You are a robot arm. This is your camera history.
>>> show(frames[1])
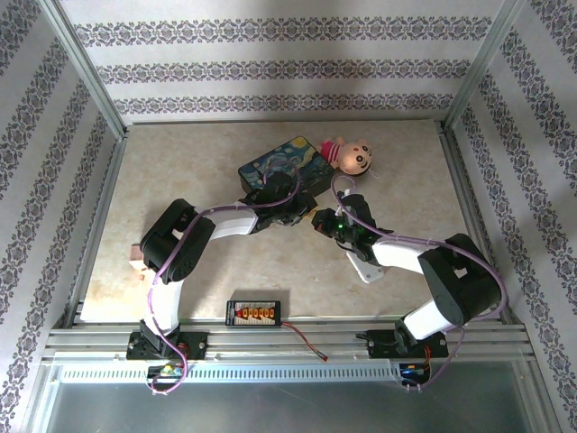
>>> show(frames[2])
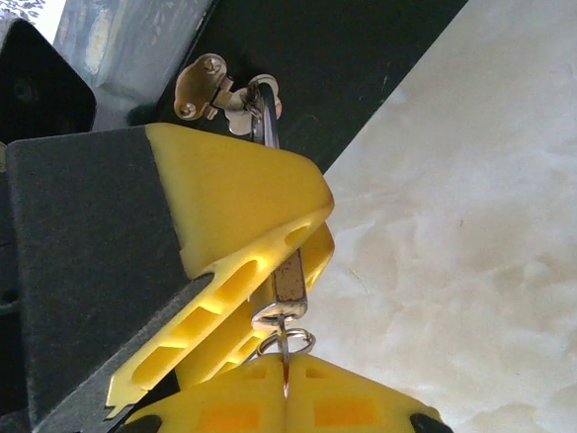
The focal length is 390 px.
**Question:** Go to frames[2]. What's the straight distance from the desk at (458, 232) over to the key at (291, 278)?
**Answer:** 74 mm.

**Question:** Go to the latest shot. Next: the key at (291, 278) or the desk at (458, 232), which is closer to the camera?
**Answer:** The key.

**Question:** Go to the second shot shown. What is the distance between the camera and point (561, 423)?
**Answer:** 106 mm.

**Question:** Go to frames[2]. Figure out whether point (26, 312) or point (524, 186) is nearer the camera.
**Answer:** Point (26, 312).

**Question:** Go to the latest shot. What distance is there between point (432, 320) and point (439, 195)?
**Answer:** 44 mm.

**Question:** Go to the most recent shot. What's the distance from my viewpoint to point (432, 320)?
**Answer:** 135 mm.

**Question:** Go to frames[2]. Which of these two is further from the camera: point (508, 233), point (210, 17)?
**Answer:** Point (508, 233).

